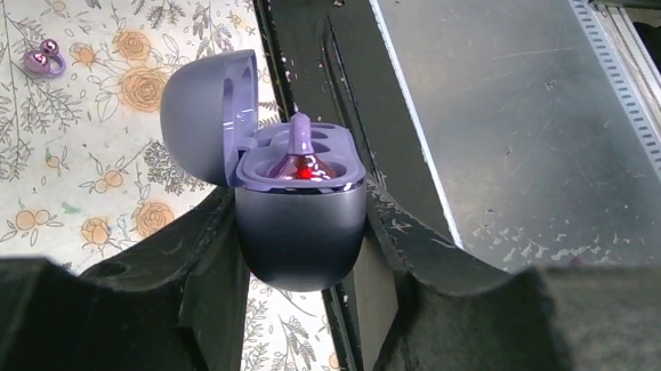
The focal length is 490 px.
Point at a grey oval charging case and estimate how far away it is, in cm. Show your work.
Position in the image: (298, 216)
Edges: (201, 59), (349, 271)
Size in the image = sqrt((349 - 201)**2 + (271 - 59)**2) = 259 px
True size ~ 5.3 cm
Distance from the camera = focal length * true size / size in the image = 490 * 5.3 / 259 = 10.0 cm
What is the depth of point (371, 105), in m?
0.468
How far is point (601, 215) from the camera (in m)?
0.530
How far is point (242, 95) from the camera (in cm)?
10.5
